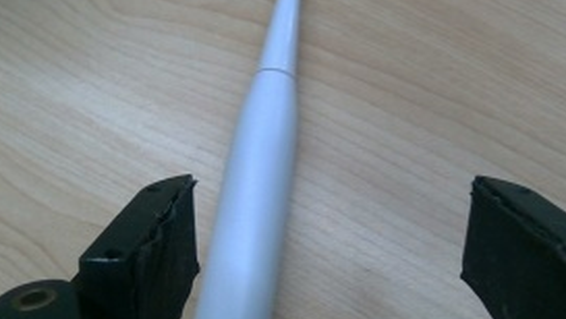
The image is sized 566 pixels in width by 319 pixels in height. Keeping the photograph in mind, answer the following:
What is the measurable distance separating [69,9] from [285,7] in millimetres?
98

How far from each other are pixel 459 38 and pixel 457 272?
0.329 feet

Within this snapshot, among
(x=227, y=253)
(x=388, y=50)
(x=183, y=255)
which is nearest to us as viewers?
(x=183, y=255)

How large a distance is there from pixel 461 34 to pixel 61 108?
6.78 inches

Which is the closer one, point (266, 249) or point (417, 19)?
point (266, 249)

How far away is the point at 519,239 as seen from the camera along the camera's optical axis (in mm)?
80

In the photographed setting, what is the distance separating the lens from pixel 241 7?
203mm

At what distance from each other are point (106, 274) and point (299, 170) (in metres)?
0.115

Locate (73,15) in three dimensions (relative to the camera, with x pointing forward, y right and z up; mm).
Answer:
(203, -93, 64)

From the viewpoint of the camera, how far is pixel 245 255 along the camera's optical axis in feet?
0.472

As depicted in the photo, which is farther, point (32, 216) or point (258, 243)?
point (32, 216)

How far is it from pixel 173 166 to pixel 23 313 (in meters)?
0.117

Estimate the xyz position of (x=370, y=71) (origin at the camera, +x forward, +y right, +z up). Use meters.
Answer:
(0.190, 0.037, 0.037)

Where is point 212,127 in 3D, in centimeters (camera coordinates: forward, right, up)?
(18.3, -2.8, 1.3)

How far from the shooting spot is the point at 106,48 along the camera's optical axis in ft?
0.645

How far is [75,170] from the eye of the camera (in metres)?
0.178

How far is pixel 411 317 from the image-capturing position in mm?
156

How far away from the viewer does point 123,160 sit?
0.587 feet

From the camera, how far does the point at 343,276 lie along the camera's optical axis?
0.162 metres

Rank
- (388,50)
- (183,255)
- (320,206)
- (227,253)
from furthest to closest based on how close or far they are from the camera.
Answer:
1. (388,50)
2. (320,206)
3. (227,253)
4. (183,255)

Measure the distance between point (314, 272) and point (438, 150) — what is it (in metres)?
0.069

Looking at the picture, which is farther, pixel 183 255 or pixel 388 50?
pixel 388 50

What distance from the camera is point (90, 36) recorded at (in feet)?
0.653
